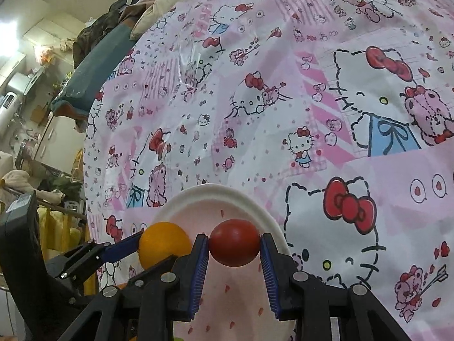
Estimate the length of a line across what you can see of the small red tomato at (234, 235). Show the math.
Real span ≈ 3.1 cm
Edges: (233, 267), (235, 218)
Apparent span = √((235 − 233)² + (267 − 218)²) = 49 px
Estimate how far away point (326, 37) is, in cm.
18.0
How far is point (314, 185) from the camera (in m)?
0.15
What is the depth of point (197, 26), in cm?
30.9
